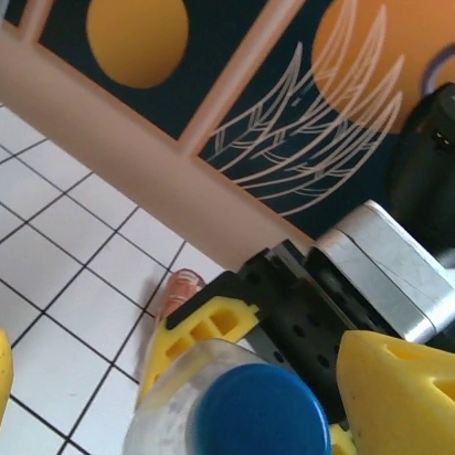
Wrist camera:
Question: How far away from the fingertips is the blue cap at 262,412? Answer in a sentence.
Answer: The Euclidean distance from the gripper fingertips to the blue cap at 262,412 is 2.1 cm.

